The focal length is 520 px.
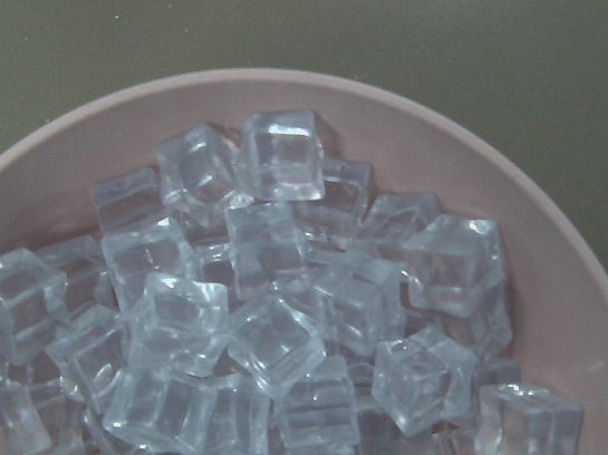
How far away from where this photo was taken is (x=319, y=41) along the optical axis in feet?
0.80

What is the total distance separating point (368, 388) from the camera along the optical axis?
0.529 ft

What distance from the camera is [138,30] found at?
24.2 centimetres

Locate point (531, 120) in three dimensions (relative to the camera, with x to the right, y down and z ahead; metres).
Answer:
(0.105, -0.049, 0.240)

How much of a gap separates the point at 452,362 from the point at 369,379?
25 millimetres

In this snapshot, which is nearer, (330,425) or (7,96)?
(330,425)

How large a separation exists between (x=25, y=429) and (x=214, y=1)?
0.640 ft

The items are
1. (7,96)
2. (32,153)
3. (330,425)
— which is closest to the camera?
(32,153)

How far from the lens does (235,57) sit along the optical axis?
9.48 inches

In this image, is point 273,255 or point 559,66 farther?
point 559,66

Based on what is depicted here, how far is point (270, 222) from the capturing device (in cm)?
16.2

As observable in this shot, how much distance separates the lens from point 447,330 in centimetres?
16.3

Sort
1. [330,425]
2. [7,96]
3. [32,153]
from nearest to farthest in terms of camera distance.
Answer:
[32,153] < [330,425] < [7,96]

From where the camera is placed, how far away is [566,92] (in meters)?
0.24

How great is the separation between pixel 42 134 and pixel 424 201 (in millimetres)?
112

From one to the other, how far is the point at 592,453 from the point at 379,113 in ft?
0.36

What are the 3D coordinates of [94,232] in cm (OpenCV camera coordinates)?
(-6.4, 0.2, 15.7)

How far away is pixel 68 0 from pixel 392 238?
7.67 inches

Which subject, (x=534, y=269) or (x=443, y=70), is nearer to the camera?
(x=534, y=269)

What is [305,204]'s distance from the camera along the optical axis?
16.5cm

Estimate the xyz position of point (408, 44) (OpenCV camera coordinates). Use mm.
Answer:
(49, -86, 244)

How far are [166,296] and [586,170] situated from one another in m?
0.19

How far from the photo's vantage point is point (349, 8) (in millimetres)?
245
